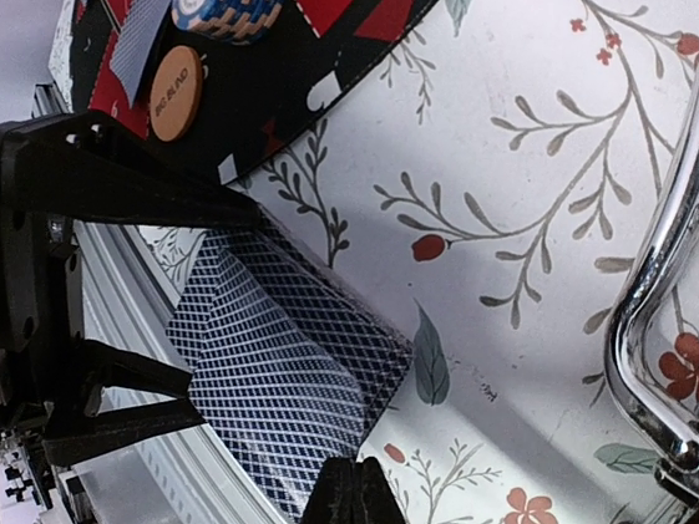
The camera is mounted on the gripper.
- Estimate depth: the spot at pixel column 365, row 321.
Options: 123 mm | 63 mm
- 123 mm
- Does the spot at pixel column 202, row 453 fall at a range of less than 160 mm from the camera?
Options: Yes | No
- No
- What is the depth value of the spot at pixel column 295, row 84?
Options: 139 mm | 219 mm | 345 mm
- 139 mm
